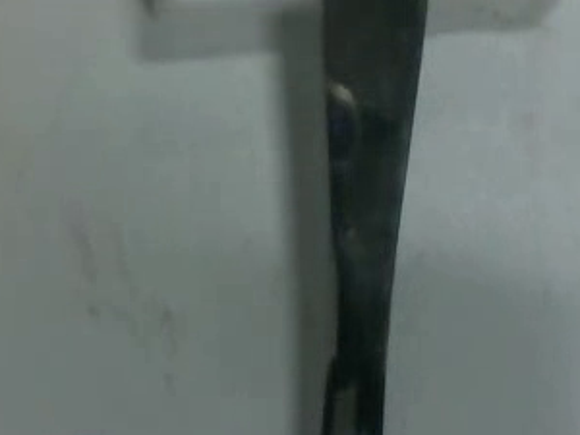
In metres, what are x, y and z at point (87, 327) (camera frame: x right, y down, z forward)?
(-0.034, 0.019, 0.196)

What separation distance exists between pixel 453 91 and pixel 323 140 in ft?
0.077

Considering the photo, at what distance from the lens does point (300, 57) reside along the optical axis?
0.201m

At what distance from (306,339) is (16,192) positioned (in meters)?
0.055

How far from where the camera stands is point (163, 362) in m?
0.197

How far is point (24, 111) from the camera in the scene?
195 millimetres

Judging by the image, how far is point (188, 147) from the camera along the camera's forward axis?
0.199 metres

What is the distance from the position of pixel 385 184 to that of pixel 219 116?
0.030m

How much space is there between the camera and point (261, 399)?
199 millimetres

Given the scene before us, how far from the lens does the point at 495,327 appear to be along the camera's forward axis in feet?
0.675

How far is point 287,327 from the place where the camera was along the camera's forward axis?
0.657ft

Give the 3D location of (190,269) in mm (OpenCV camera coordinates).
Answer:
(-17, 9, 198)

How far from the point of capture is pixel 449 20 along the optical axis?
20.2 centimetres

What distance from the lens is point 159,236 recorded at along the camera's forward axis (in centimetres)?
19.8

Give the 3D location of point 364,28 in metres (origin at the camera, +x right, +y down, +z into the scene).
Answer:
(0.011, -0.030, 0.189)

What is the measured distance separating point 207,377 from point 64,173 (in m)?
0.043

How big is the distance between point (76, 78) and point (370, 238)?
0.056 meters

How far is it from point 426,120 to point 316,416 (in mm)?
54
